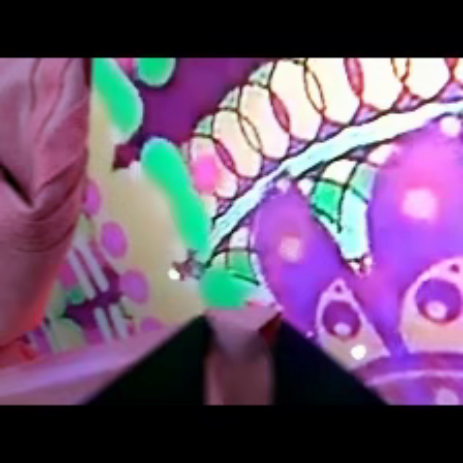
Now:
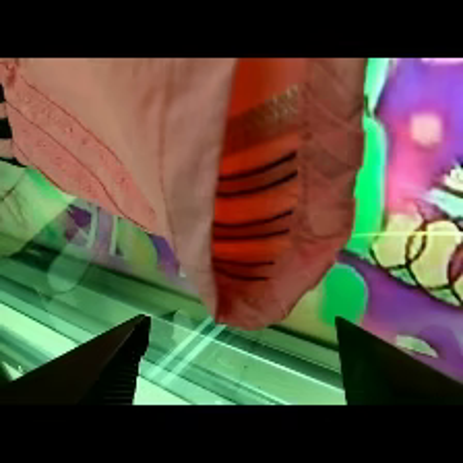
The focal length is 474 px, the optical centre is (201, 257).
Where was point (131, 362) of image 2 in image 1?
on the gripper
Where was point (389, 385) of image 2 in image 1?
on the gripper
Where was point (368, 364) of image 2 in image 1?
on the gripper
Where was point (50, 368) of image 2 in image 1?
on the gripper
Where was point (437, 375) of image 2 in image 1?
on the gripper
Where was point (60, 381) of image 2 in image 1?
on the gripper
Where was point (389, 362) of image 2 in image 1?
on the gripper
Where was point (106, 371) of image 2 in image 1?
on the gripper
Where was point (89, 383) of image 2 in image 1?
on the gripper
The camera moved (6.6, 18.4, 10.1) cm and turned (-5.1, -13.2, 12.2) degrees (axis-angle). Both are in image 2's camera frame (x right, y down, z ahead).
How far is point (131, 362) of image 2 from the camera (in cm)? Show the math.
In image 1: it moves with the camera, so can't triangulate
Depth ~ 14.9 cm
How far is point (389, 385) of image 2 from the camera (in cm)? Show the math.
In image 1: it moves with the camera, so can't triangulate
Depth ~ 12.0 cm
